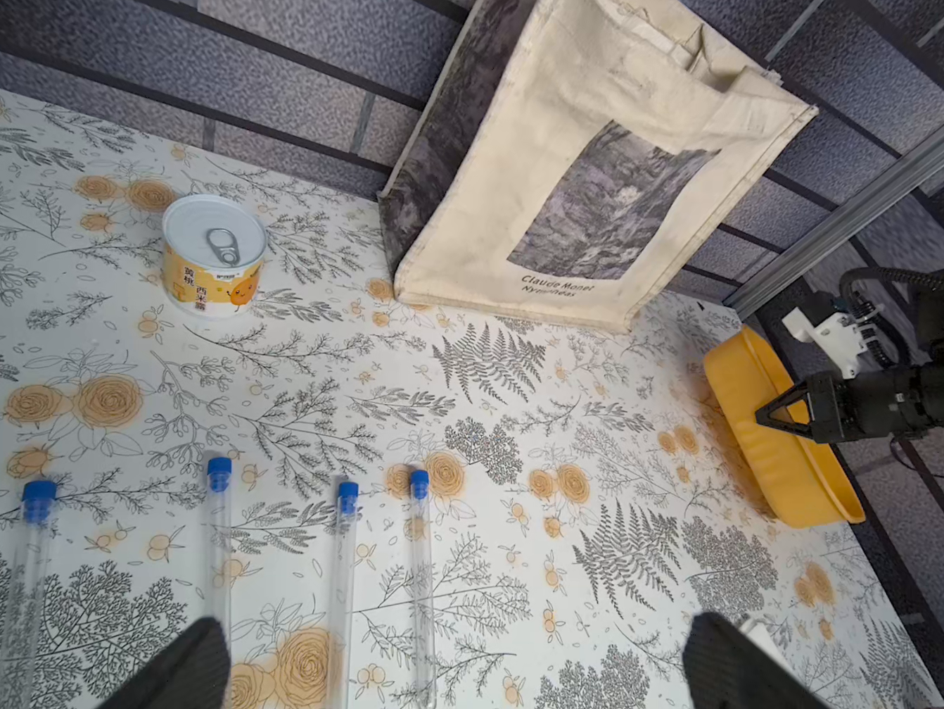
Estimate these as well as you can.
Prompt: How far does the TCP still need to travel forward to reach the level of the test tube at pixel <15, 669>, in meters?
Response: 0.093 m more.

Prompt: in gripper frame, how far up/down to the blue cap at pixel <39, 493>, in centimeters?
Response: It's 10.3 cm down in the gripper's frame.

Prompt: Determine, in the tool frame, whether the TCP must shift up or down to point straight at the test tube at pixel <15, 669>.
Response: It's down in the gripper's frame.

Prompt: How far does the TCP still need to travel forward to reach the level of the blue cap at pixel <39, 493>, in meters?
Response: 0.158 m more.

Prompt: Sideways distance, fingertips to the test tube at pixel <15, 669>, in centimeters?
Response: That's 23.0 cm left.

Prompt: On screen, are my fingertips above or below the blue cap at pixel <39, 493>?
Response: The fingertips appear below the blue cap at pixel <39, 493> in the camera image.

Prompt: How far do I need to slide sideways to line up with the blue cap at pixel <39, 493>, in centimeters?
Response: Probably 24.6 cm left.

